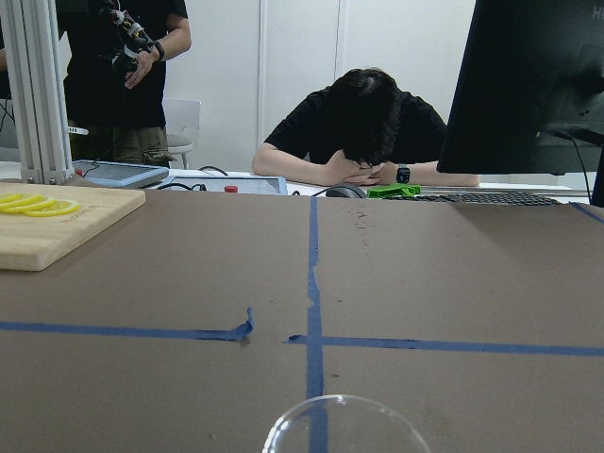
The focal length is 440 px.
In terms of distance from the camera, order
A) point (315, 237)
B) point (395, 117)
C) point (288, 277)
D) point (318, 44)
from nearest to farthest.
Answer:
1. point (288, 277)
2. point (315, 237)
3. point (395, 117)
4. point (318, 44)

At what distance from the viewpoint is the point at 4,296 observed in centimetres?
33.5

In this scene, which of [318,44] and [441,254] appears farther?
[318,44]

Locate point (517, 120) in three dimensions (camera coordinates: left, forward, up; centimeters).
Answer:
(-35.6, 72.3, 17.4)

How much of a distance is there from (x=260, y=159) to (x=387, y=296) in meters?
0.983

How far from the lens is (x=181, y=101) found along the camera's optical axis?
2.271 m

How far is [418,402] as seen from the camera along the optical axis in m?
0.242

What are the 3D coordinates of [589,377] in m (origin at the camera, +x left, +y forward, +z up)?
(-0.178, 0.270, -0.095)

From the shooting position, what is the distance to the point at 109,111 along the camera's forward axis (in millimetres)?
1536

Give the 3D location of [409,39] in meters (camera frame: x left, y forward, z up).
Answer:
(-0.574, 2.365, 1.008)

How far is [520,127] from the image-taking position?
0.731 m

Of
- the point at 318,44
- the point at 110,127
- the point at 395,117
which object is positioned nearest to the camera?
the point at 395,117

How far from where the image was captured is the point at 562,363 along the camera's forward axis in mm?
282

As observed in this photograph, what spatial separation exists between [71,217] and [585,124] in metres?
0.822

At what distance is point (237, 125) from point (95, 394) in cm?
237.1

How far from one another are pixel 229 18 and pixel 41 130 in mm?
1962

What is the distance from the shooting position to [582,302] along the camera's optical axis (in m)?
0.369

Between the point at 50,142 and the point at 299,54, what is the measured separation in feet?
6.456

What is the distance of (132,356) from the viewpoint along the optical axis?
27.1 cm

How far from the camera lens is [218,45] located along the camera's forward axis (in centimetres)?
236.8

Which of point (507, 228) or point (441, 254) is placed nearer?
point (441, 254)

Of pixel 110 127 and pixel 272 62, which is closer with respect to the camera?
pixel 110 127

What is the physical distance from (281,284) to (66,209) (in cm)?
27.3
